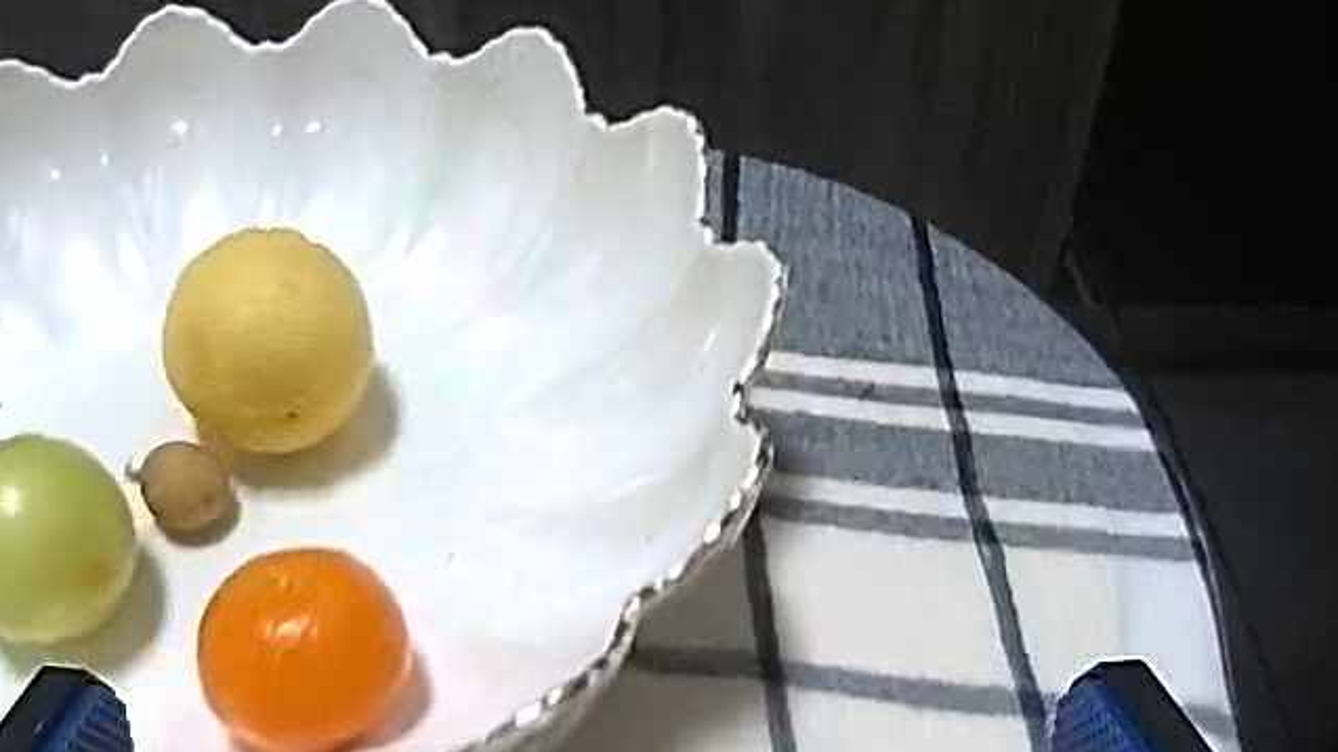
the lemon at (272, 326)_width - 5.4cm
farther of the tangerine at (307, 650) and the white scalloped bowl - The white scalloped bowl
